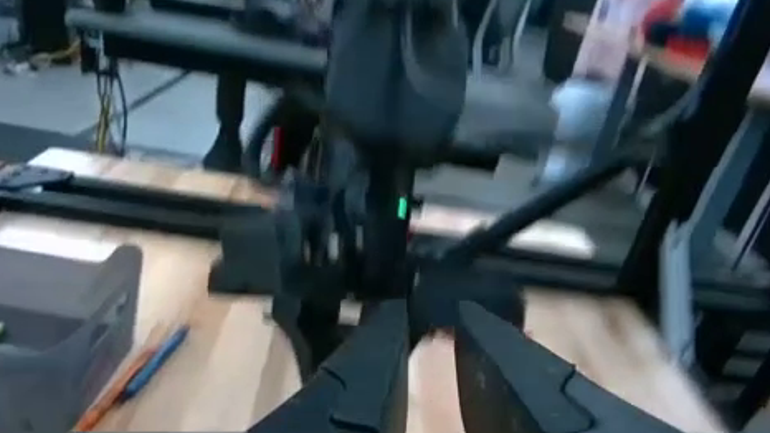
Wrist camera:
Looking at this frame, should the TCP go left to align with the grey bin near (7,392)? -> Yep
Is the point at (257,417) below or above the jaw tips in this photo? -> Below
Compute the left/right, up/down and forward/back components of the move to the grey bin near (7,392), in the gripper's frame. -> 0.240 meters left, then 0.146 meters down, then 0.171 meters forward
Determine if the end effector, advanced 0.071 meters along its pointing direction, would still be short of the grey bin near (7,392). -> Yep
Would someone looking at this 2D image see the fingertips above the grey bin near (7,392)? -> Yep
